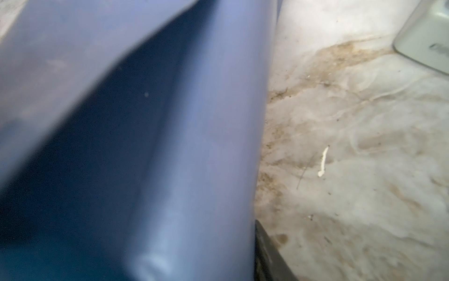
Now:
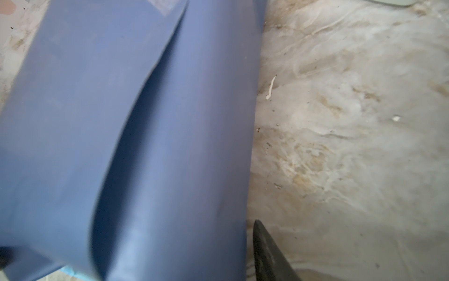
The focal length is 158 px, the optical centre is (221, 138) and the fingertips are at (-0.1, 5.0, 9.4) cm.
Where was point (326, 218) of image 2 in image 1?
out of view
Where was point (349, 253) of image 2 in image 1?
out of view
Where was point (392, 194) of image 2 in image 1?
out of view
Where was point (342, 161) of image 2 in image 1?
[430, 279]
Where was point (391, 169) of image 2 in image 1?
out of view
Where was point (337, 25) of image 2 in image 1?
[401, 95]
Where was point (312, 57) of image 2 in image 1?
[373, 129]
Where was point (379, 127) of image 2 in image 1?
out of view
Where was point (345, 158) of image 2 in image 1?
[435, 276]
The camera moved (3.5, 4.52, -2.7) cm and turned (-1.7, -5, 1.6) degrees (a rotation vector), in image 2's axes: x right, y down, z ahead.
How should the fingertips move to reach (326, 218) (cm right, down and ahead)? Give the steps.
Same point in image 1: out of view, so can't triangulate
Depth ≈ 9.1 cm
Right of the camera ≈ 6.1 cm
Down from the camera ≈ 4.3 cm
Offset = (right, down, depth) - fingertips = (6.1, 4.3, 9.1) - (-0.1, 5.0, 9.4) = (6.2, -0.7, -0.3) cm
If I closed now, would that point be between the fingertips? no
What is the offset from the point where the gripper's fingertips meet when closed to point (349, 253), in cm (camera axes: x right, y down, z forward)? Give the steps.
Same point in image 1: out of view, so can't triangulate
Depth ≈ 8.4 cm
Right of the camera ≈ 6.9 cm
Down from the camera ≈ 5.7 cm
Offset = (right, down, depth) - fingertips = (6.9, 5.7, 8.4) - (-0.1, 5.0, 9.4) = (7.0, 0.7, -1.0) cm
If I closed now, would that point be between the fingertips? no
